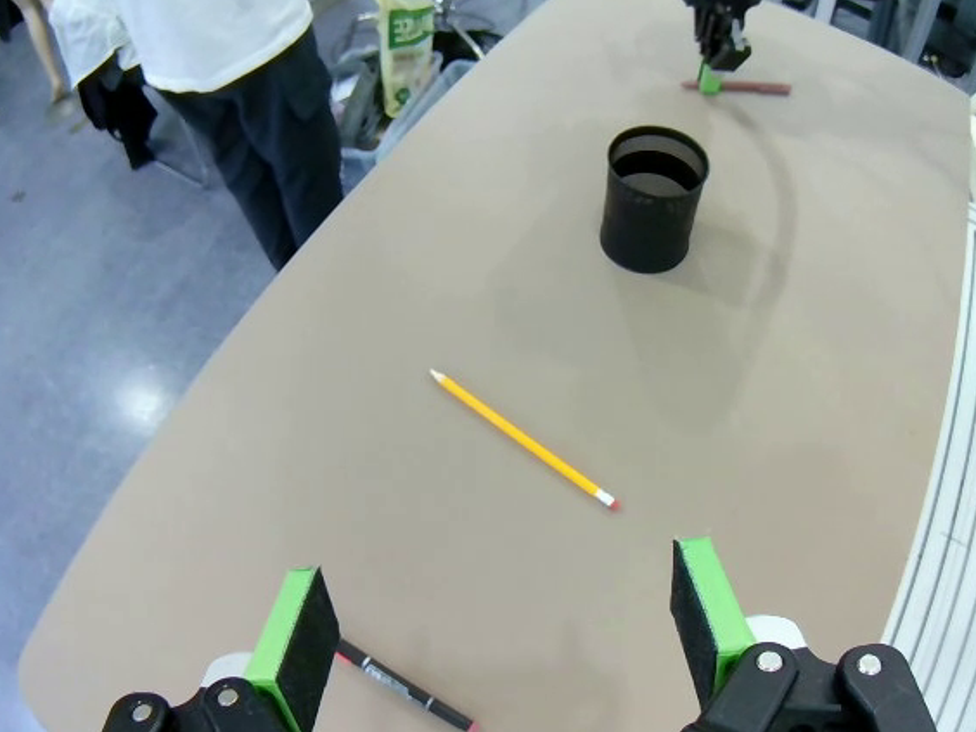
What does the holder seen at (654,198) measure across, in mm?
About 74 mm.

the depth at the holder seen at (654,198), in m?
Approximately 0.451 m.

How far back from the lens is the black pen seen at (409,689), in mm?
Its depth is about 395 mm.

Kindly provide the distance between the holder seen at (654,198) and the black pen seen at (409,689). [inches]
Somewhere around 15.7 in.

